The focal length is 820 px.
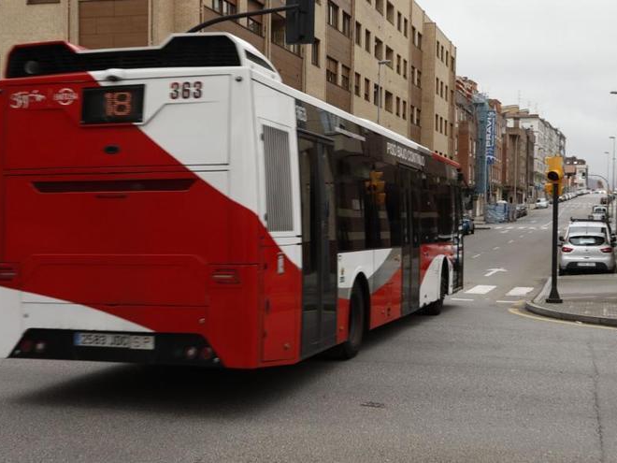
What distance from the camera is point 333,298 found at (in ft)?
27.7

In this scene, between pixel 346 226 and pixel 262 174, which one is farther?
pixel 346 226

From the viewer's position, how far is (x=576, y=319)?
1440 cm

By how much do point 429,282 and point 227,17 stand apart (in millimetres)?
6618

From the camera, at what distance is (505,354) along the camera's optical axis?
10146 millimetres

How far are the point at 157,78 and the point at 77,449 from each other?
2.97 meters

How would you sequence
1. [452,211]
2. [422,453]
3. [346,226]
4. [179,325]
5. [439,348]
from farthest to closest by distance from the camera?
[452,211], [439,348], [346,226], [179,325], [422,453]

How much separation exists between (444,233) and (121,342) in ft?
27.8

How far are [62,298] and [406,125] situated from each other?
55174 mm

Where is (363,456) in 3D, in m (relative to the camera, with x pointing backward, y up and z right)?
(-5.48, -1.50, 0.36)

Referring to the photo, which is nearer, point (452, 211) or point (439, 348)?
point (439, 348)

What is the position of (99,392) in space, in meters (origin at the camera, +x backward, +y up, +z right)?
(-7.64, -1.48, -1.92)

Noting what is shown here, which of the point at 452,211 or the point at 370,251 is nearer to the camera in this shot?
the point at 370,251

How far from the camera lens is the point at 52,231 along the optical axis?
7041 mm

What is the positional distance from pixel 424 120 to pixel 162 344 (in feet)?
201

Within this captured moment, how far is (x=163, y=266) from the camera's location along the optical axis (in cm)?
675

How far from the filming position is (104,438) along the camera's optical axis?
5.94 meters

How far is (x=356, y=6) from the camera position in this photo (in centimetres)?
4863

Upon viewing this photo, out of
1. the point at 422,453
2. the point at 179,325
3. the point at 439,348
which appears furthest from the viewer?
the point at 439,348

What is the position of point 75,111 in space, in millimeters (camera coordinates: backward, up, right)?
(-6949, 1001, -1949)

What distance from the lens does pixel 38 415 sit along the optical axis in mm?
6634

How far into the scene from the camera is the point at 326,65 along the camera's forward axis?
143 ft

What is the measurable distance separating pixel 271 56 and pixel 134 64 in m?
28.2
